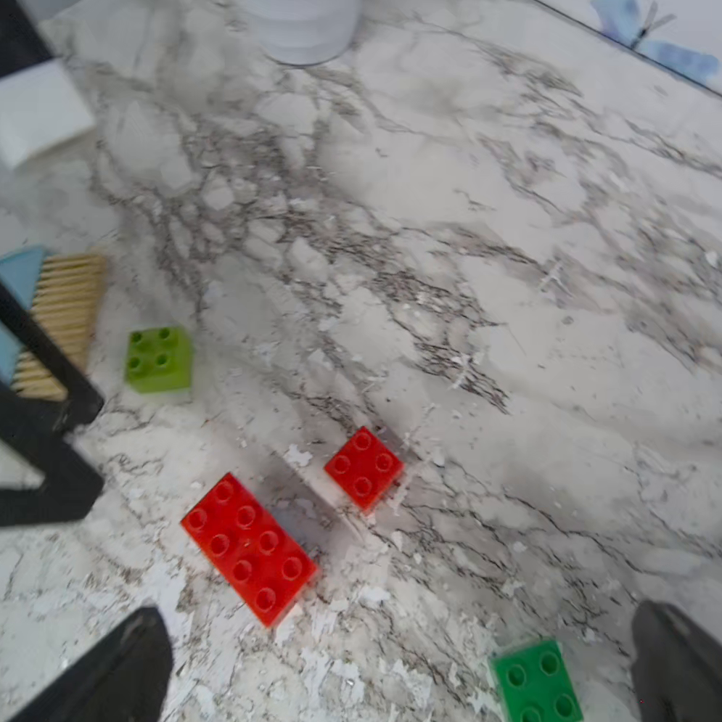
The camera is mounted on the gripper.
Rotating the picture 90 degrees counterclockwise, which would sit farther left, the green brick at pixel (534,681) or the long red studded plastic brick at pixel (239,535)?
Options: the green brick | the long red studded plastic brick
the long red studded plastic brick
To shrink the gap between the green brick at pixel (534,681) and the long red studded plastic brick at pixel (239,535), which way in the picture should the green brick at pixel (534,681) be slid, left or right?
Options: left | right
left
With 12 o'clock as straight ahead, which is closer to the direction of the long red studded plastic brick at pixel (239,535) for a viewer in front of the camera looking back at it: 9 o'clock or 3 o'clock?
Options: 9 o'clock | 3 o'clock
3 o'clock
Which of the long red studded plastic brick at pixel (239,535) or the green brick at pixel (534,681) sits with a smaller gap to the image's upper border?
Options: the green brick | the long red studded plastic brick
the long red studded plastic brick
